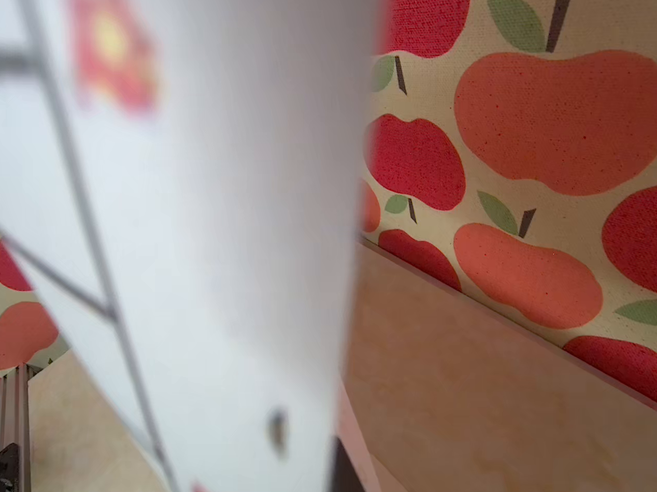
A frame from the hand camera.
Which has more distance from the camera: point column 445, row 134 or point column 27, row 386? Answer in a sentence.
Between point column 27, row 386 and point column 445, row 134, the greater distance from the camera belongs to point column 27, row 386.
Which has more distance from the camera: point column 348, row 439 or point column 592, row 89? Answer in a sentence.
Between point column 592, row 89 and point column 348, row 439, the greater distance from the camera belongs to point column 592, row 89.
Estimate the true distance between point column 348, row 439 and point column 484, row 345. Answer in a sentence.
The direct distance between point column 348, row 439 and point column 484, row 345 works out to 49.6 centimetres.
How far into the scene is point column 484, row 345, counting from the camera? Tell me briefly.
The scene depth at point column 484, row 345 is 51.3 centimetres.
